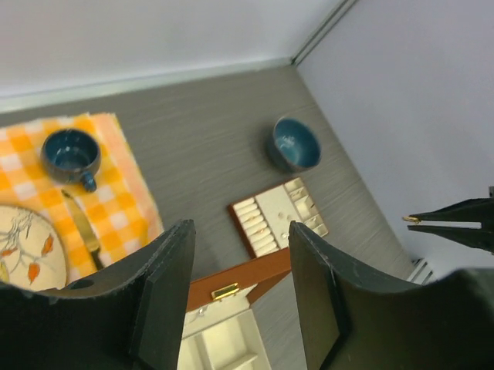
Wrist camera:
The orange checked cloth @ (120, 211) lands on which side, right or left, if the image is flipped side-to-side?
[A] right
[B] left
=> [A]
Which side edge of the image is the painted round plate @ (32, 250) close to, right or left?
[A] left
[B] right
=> [A]
